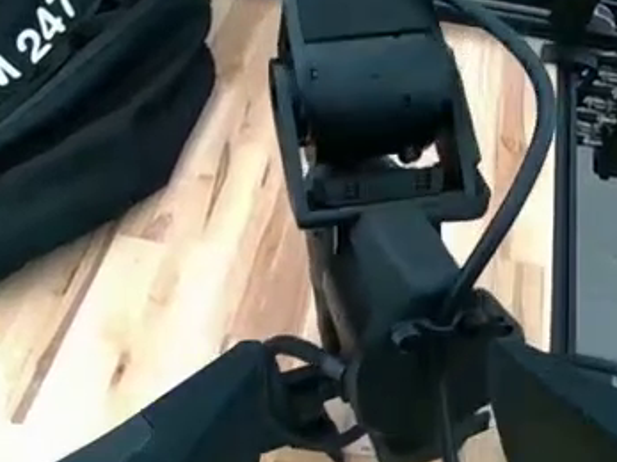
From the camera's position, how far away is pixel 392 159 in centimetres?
25.6

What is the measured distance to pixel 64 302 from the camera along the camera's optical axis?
1.502ft

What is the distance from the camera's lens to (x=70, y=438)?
0.400 m

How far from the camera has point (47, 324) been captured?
0.448m

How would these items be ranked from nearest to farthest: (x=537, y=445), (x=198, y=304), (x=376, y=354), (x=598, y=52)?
(x=537, y=445) < (x=376, y=354) < (x=198, y=304) < (x=598, y=52)

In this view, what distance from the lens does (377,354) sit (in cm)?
20.5

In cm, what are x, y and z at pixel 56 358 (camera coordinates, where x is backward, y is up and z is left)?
(-43.2, -9.6, 18.9)

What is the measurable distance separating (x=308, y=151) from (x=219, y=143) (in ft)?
1.046

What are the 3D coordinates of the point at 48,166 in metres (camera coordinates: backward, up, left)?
(-0.471, 0.051, 0.207)

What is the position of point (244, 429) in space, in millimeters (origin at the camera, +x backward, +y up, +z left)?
(-87, -30, 10)

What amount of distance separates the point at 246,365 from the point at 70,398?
1.234 ft

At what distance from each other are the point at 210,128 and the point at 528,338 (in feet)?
1.127

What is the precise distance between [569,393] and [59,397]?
41.3 cm

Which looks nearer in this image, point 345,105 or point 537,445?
point 537,445

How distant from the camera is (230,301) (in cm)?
46.1

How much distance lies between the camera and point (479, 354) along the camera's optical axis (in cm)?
21.1

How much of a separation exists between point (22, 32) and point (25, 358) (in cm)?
31.9

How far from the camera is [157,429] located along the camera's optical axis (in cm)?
6.9

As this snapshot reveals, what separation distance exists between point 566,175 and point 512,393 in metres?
0.497

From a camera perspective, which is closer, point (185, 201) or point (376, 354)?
point (376, 354)

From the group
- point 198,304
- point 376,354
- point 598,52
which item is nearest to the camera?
point 376,354

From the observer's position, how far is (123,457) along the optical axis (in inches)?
2.44

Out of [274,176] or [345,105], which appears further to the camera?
[274,176]
